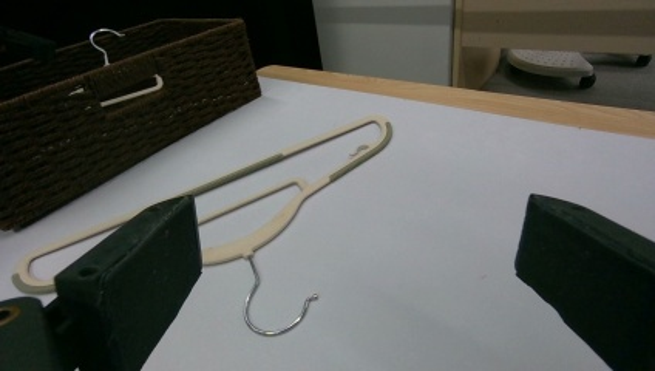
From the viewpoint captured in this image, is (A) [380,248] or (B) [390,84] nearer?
(A) [380,248]

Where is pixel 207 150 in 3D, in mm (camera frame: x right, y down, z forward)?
(-156, -45, 440)

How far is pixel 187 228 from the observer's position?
3.33 inches

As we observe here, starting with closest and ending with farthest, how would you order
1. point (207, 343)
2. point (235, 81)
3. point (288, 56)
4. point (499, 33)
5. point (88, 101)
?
1. point (207, 343)
2. point (88, 101)
3. point (235, 81)
4. point (499, 33)
5. point (288, 56)

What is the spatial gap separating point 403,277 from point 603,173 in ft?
0.647

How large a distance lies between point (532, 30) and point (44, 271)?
1493 millimetres

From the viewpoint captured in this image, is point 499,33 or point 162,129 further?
point 499,33

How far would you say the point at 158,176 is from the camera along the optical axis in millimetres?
407

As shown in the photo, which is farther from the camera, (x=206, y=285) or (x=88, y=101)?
(x=88, y=101)

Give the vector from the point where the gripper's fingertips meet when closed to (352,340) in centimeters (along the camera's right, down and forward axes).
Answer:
(0.7, 9.1, 9.7)

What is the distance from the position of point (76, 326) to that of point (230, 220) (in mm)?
269

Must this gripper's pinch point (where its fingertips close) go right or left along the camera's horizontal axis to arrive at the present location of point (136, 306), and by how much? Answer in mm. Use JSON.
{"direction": "left", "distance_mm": 46}

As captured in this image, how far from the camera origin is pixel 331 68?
1.847 m

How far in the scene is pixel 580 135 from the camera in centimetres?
32.6

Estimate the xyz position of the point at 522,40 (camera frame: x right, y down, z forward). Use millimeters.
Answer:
(732, -538, 1244)

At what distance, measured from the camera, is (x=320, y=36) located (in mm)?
1766

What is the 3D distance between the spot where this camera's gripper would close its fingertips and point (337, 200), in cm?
20.5

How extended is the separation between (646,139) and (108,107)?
0.565 meters

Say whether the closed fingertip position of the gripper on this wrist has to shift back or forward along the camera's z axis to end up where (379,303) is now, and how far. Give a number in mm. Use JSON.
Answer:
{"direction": "forward", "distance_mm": 113}

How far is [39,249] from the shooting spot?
0.333 metres

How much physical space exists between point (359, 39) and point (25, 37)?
1433 mm

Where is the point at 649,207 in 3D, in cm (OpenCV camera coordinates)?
(23.7, 1.7, 24.5)

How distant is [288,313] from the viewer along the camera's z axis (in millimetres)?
233

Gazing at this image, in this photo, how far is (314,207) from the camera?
12.36 inches

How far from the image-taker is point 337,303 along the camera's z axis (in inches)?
9.11

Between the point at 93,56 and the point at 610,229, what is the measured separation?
721mm

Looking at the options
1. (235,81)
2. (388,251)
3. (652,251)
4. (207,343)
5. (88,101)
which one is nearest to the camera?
(652,251)
